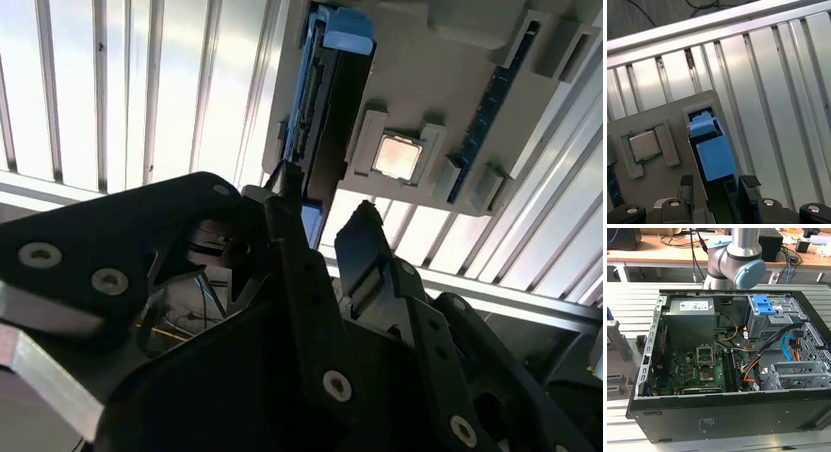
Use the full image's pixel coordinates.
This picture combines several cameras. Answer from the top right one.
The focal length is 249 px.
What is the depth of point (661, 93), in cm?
32.6
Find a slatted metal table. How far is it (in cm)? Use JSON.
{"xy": [803, 95], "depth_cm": 33.0}
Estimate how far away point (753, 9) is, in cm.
32.9
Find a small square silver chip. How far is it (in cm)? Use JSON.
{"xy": [644, 145], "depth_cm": 30.6}
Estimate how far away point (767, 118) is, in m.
0.330
